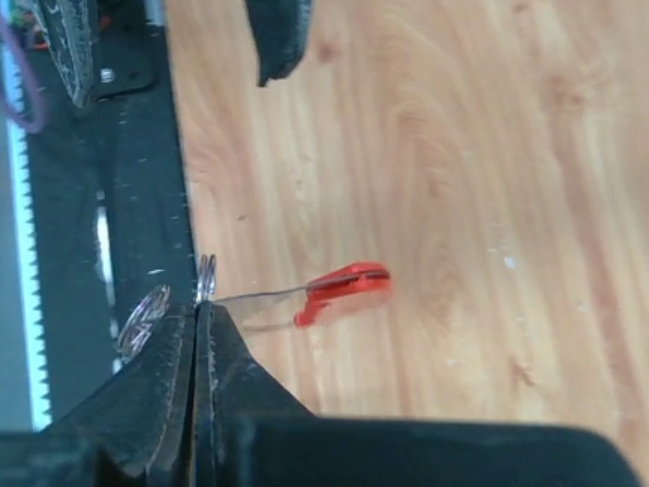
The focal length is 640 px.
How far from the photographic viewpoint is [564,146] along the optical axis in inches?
19.05

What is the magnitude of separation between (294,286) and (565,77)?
0.241m

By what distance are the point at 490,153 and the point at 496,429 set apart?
0.461 metres

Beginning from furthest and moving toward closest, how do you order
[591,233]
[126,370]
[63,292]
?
1. [591,233]
2. [63,292]
3. [126,370]

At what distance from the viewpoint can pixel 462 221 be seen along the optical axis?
47.1cm

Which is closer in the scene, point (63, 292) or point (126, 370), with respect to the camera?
point (126, 370)

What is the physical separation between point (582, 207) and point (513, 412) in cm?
14.7

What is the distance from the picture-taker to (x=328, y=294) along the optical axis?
1.499 ft

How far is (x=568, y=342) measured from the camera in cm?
46.2

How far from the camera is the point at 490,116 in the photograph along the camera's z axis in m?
0.485

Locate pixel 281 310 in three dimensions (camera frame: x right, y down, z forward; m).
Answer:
(-0.032, 0.047, 0.454)

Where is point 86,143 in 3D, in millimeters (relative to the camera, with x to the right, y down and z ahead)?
(-178, -76, 460)

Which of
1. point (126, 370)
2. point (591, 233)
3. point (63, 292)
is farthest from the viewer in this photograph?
point (591, 233)

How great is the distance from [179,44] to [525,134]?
0.259 m

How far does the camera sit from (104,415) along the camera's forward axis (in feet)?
0.262

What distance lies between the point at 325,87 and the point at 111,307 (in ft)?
0.735

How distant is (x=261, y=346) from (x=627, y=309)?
242 millimetres

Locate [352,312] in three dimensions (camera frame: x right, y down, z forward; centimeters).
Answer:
(1.7, 4.7, 45.7)

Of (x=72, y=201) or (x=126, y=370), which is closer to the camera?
(x=126, y=370)

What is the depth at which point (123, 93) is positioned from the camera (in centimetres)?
46.7

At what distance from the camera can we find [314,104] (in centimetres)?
47.9

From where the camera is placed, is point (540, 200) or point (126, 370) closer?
point (126, 370)

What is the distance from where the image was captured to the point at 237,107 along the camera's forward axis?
1.560ft
